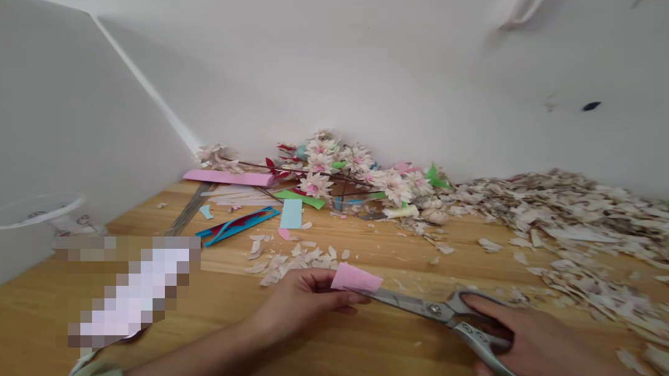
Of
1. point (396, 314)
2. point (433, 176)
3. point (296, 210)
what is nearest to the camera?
point (396, 314)

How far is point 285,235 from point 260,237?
0.147ft

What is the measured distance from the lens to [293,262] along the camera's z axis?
293 mm

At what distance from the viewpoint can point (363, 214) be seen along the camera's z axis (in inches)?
16.93

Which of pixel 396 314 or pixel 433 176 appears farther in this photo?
pixel 433 176

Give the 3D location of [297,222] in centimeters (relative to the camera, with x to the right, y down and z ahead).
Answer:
(-7.5, 9.2, 38.1)

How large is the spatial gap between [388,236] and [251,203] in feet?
0.972

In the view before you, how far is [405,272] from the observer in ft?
1.010

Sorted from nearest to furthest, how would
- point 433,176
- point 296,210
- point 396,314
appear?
point 396,314, point 296,210, point 433,176

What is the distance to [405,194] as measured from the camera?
1.279 ft

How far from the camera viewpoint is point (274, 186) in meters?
0.492

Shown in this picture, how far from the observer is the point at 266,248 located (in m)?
0.314

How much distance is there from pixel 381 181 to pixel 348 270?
234 mm

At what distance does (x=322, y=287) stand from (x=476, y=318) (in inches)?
6.70

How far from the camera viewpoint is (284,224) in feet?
1.226

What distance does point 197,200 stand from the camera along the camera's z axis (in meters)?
0.413

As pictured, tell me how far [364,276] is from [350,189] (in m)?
0.265

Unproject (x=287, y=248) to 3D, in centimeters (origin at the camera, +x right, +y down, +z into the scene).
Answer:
(-8.0, 13.6, 32.1)

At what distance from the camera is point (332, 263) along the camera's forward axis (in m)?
0.299

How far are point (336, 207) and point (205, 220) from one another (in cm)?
26.9

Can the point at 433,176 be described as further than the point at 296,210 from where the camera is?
Yes

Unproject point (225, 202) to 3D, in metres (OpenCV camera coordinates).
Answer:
(-0.245, 0.044, 0.412)
